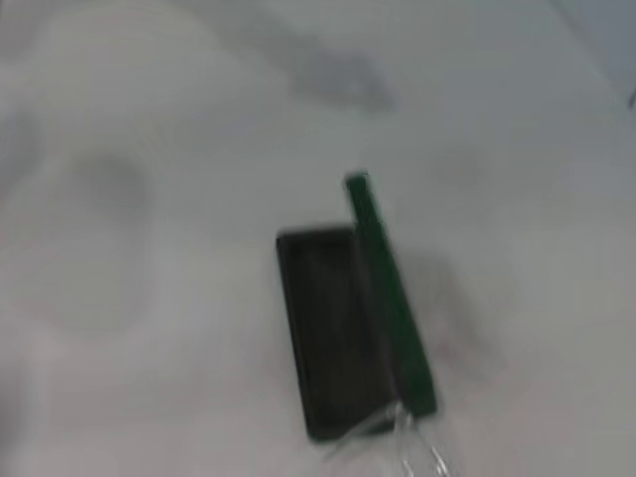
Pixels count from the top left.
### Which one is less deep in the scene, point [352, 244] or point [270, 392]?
Point [270, 392]

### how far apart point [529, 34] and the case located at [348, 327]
38.6 cm

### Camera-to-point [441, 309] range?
43.7 cm

